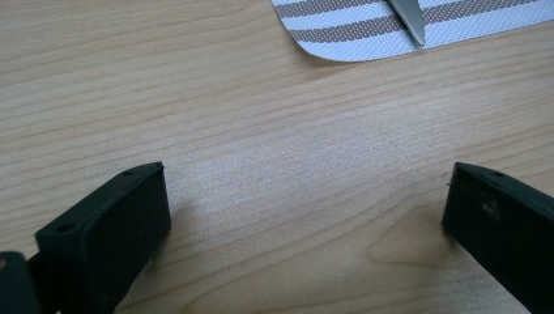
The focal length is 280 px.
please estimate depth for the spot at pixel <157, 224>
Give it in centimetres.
7.8 cm
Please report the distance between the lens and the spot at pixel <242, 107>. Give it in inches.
4.7 in
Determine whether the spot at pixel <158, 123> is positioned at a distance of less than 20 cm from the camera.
Yes
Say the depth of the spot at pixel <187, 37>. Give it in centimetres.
13.5 cm
